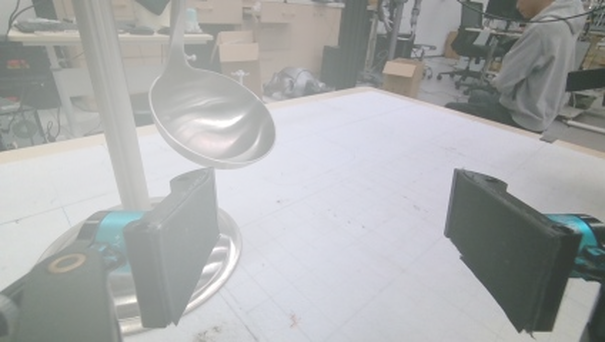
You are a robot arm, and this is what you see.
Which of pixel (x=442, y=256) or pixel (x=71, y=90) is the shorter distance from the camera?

Pixel (x=442, y=256).

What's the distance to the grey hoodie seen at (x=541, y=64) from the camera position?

1587 mm.

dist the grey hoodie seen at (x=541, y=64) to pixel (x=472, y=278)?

1845 mm.

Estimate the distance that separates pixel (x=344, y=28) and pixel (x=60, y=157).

1398 mm.

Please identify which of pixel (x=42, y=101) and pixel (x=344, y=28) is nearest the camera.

Pixel (x=344, y=28).

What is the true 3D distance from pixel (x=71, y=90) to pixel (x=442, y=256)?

2035 mm.

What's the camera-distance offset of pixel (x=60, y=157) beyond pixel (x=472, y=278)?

127 mm.

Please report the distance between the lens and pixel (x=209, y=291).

217 mm.

